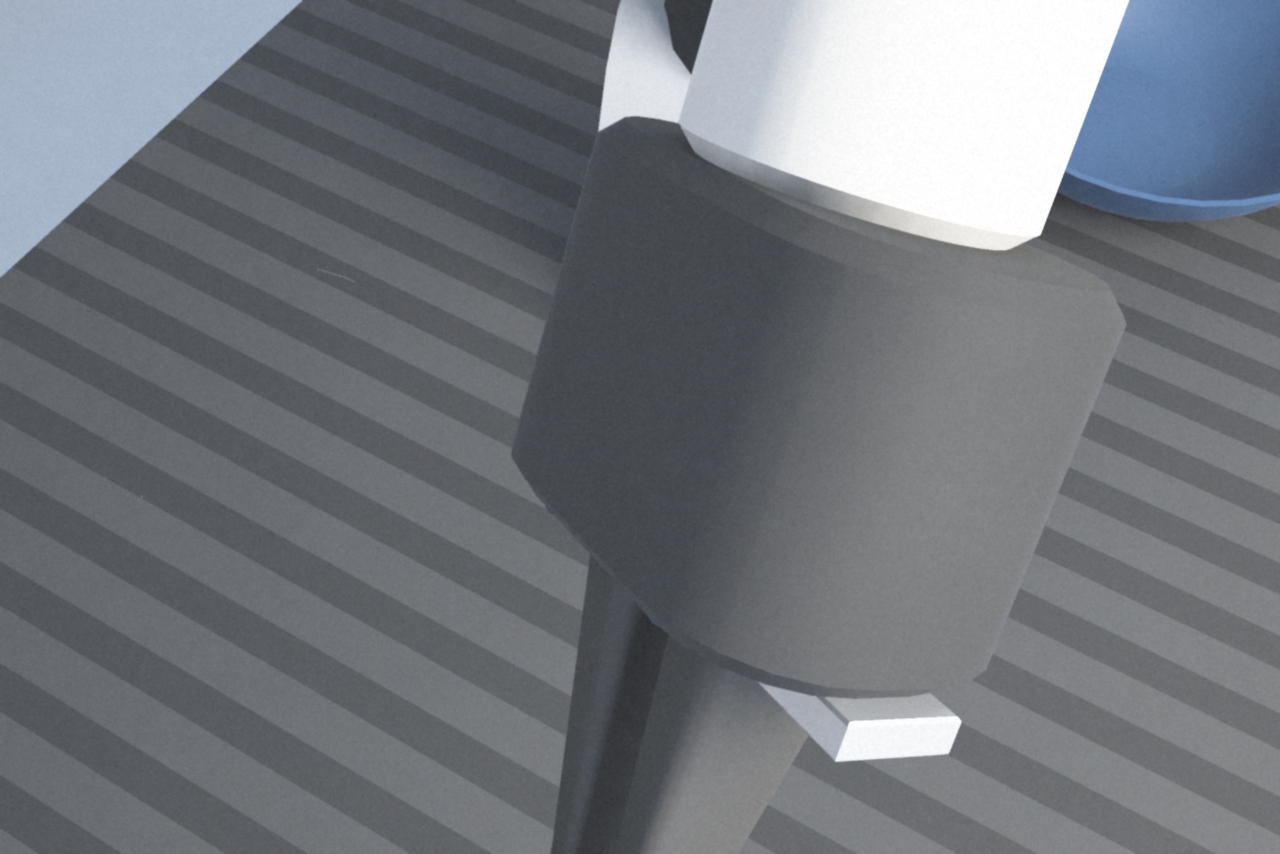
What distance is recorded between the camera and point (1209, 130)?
63.3cm

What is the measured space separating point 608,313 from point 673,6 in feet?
0.928

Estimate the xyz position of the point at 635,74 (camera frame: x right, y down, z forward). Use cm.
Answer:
(-0.1, -11.7, 46.4)

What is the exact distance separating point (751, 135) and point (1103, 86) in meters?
0.523

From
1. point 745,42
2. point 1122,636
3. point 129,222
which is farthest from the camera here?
point 129,222

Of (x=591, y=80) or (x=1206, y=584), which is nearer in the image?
(x=1206, y=584)

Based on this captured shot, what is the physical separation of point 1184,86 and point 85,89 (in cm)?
135.9

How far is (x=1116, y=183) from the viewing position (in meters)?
0.613

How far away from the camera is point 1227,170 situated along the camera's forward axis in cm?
61.7

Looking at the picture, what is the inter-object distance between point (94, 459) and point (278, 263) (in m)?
0.111

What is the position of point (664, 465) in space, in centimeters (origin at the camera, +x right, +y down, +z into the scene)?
(0.3, 0.5, 18.3)

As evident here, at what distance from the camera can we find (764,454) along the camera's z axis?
0.171 metres

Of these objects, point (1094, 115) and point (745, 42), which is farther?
point (1094, 115)

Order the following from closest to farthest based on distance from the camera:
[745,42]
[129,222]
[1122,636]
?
[745,42] < [1122,636] < [129,222]

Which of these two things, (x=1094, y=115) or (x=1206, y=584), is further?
(x=1094, y=115)

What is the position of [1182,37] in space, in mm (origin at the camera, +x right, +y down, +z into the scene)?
(253, -181, 654)

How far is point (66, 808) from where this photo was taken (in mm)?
450

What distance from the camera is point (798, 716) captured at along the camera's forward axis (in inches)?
7.29

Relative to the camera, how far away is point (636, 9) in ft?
1.538

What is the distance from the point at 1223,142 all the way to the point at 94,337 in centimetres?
49.1

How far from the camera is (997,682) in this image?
484 millimetres

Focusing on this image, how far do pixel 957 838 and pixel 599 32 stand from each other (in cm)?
40.1

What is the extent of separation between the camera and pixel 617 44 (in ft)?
1.529
